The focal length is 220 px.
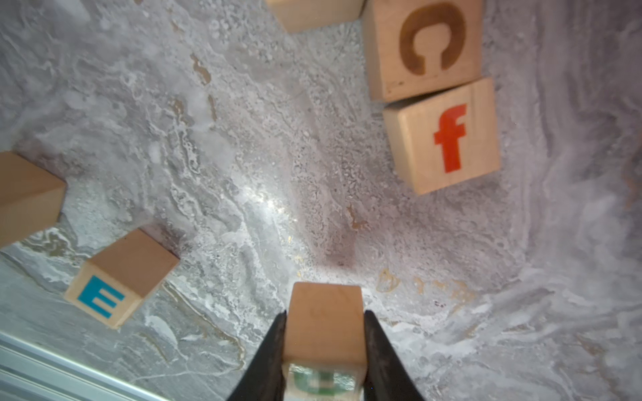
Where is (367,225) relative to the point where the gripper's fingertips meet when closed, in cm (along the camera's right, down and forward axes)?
(2.4, -3.6, 2.6)

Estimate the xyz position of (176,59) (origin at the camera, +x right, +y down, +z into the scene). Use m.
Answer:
(-0.063, -0.055, 0.098)

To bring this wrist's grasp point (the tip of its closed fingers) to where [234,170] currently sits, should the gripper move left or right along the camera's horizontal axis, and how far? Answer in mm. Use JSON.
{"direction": "left", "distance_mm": 44}

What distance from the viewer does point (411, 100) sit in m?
0.08

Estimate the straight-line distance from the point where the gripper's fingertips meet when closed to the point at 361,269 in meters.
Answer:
0.04

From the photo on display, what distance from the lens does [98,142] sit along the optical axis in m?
0.11

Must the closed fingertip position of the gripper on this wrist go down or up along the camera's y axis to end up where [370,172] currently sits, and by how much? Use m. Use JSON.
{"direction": "up", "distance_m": 0.061}

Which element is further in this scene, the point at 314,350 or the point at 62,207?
the point at 62,207

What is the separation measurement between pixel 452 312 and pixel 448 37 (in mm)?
139

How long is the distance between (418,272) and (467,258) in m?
0.03

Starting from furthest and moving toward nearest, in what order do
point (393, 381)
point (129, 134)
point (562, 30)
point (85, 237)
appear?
1. point (85, 237)
2. point (129, 134)
3. point (562, 30)
4. point (393, 381)

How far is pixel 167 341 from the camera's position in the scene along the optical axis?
160 millimetres

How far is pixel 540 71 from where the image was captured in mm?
93

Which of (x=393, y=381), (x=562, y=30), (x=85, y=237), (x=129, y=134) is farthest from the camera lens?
(x=85, y=237)

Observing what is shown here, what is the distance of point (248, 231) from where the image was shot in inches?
4.95

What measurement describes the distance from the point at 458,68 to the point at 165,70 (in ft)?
0.38

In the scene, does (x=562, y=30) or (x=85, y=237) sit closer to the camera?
(x=562, y=30)

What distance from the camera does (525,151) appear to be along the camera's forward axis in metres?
0.10

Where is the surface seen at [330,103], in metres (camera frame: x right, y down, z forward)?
(0.004, -0.039, 0.101)

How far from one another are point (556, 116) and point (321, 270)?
13.1 cm

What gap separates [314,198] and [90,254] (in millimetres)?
142

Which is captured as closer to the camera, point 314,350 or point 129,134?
point 314,350

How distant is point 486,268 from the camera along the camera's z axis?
0.13 metres

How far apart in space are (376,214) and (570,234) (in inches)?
4.01

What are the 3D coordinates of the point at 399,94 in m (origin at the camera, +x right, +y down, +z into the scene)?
(0.025, -0.030, 0.072)

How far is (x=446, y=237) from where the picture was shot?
0.12 m

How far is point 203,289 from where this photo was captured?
0.465 feet
